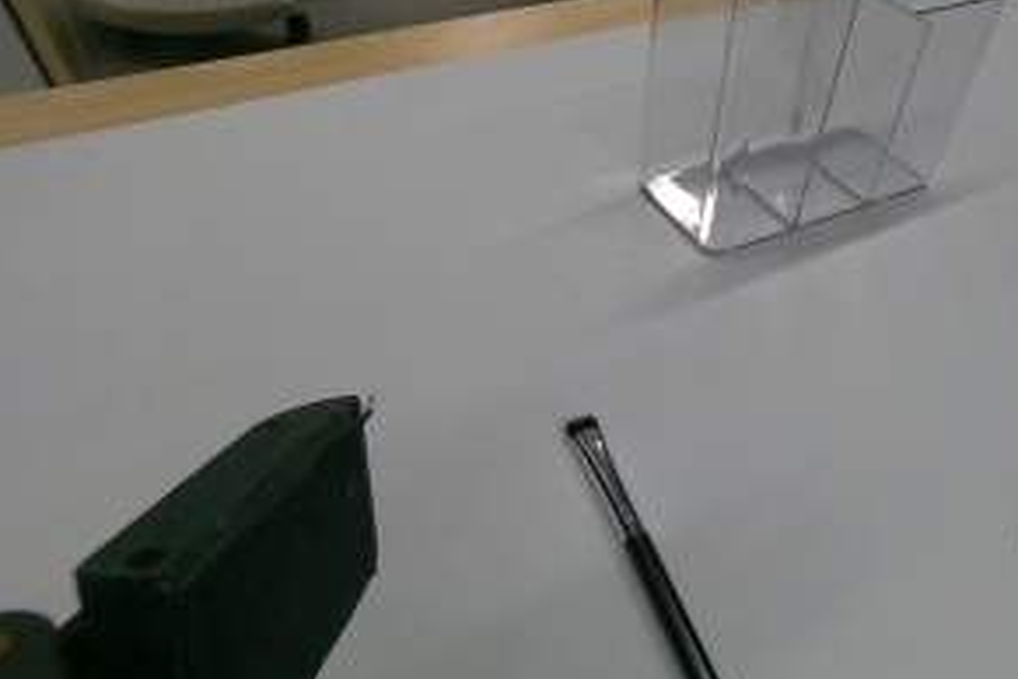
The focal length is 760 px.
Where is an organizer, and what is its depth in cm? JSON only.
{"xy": [809, 61], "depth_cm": 25.7}
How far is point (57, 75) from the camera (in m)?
1.161
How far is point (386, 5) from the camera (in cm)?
185.6
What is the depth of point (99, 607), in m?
0.061
